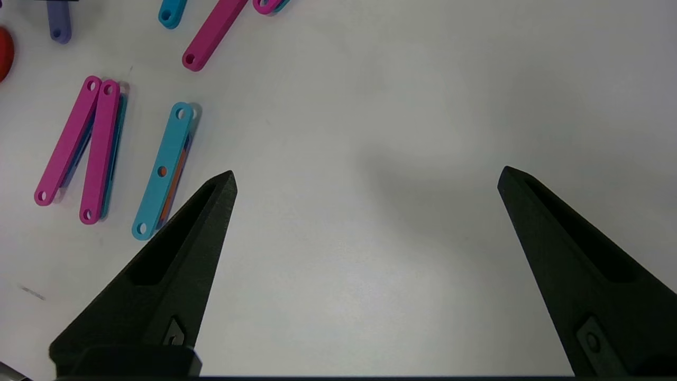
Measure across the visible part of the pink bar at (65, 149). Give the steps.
True size ≈ 12.9 cm
Opposite edges: (41, 205), (97, 77)
Size in pixels = √((97 - 41)² + (205 - 77)²) = 140 px
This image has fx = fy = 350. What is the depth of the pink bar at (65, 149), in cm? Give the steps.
Distance = focal length × true size / size in pixels = 350 × 12.9 / 140 = 32.2 cm
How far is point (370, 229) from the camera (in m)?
0.247
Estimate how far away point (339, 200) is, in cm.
25.4
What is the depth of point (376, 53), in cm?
25.7
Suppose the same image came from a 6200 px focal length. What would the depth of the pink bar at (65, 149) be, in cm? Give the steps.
Distance = focal length × true size / size in pixels = 6200 × 12.9 / 140 = 571.3 cm
